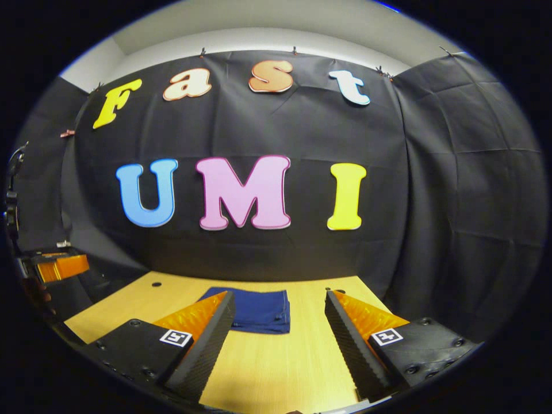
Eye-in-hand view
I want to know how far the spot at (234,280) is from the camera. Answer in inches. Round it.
31
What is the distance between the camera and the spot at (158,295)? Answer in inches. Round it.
24
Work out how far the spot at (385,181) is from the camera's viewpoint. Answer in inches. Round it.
30
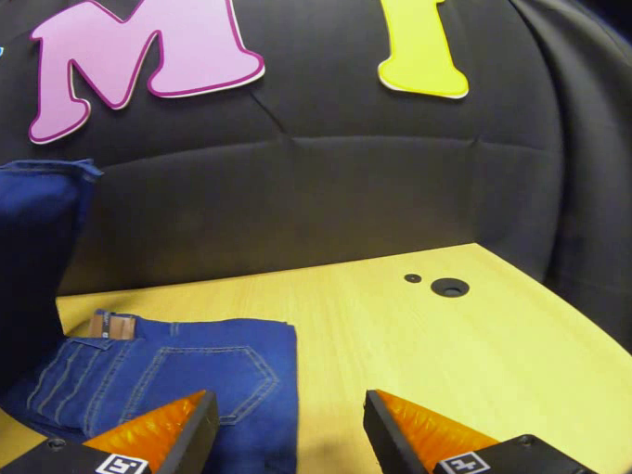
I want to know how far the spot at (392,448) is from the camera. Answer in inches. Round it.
3
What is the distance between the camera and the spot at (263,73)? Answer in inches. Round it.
13
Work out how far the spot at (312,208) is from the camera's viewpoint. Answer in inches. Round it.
17
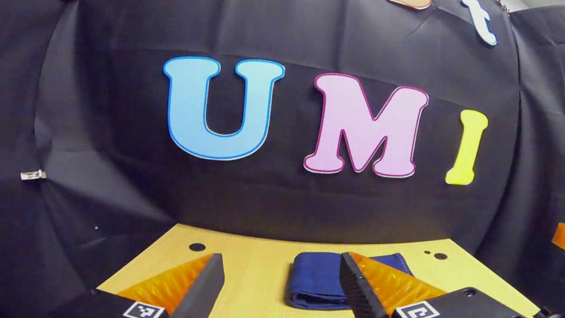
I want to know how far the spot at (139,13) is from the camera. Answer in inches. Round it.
23
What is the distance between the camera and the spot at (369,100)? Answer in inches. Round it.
26
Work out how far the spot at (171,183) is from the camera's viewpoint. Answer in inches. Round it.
30
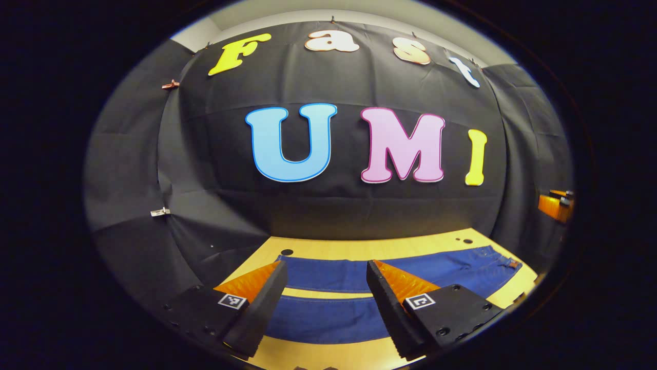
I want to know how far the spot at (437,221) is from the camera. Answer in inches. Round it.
26
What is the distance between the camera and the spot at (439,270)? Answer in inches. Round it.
17
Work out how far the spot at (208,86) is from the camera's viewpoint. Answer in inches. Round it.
18
